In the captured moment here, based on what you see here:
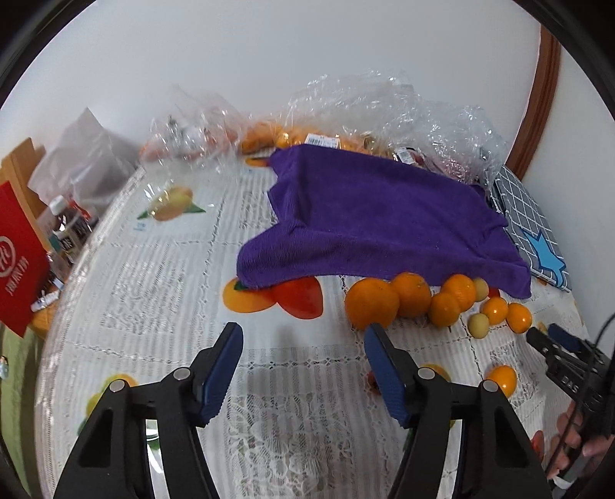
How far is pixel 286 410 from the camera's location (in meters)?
0.14

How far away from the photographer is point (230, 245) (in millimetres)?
225

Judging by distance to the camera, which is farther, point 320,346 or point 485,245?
point 485,245

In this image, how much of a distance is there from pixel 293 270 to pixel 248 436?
0.14 metres

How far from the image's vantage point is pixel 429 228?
11.11 inches

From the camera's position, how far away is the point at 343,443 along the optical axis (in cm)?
12.2

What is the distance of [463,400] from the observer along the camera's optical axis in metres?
0.06

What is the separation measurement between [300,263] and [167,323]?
12.3 cm

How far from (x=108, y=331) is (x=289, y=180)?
23.7 cm

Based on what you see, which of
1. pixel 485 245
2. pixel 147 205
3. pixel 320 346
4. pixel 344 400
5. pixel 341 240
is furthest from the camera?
pixel 485 245

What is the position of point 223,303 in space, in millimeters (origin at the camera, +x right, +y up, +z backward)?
(-65, -30, -182)

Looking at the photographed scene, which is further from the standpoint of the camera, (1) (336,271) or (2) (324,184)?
(2) (324,184)

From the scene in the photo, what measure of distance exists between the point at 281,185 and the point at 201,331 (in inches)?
6.66

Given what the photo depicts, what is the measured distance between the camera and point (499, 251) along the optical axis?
25.7cm

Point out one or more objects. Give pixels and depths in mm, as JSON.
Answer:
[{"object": "bigger orange", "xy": [371, 304], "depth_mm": 165}, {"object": "purple towel", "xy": [377, 219], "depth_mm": 277}]

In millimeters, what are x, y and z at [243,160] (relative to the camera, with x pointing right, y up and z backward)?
(-96, 166, -337)

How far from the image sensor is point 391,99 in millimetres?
366

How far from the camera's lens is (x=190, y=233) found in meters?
0.23
